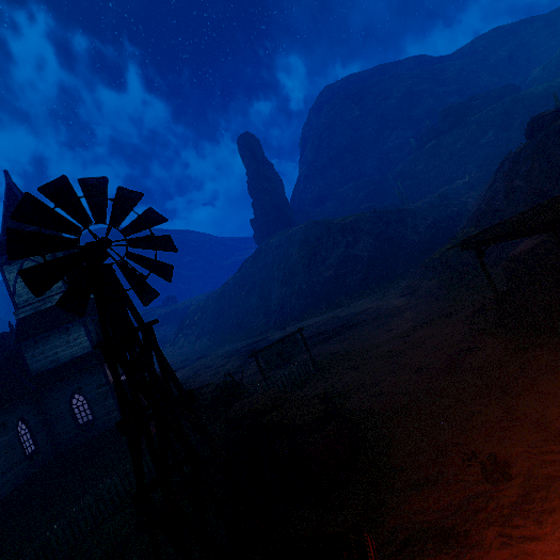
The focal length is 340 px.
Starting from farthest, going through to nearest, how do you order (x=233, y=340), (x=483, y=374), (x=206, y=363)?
(x=233, y=340), (x=206, y=363), (x=483, y=374)

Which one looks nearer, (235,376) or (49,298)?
(49,298)

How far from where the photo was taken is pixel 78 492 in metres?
16.7

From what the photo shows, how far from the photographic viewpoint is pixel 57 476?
21034 mm

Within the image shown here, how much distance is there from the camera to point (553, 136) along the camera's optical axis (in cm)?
2455

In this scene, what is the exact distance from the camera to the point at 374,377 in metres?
14.0

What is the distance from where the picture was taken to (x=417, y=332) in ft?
56.2

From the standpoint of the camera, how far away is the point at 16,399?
20.1m

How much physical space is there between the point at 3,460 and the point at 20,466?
3.86 feet

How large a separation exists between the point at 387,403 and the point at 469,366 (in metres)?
3.04

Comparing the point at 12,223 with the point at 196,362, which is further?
the point at 196,362

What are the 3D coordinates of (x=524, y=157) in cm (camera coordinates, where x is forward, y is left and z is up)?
(2692, -2087, 1048)

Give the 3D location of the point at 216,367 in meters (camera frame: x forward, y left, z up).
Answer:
(35.29, 6.16, -8.56)

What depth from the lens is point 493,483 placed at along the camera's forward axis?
6.38 metres

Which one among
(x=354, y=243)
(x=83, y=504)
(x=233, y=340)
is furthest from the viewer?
(x=233, y=340)

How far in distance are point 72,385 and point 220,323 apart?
41.7 metres

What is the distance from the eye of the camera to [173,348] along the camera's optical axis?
66727mm

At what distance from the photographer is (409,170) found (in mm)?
72578

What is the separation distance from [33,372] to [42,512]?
908 cm

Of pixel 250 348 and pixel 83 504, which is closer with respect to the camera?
pixel 83 504

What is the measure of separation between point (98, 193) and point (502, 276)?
21.9m

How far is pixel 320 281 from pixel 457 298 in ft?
88.4

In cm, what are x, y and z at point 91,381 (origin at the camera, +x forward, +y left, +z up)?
(2279, 1165, -622)
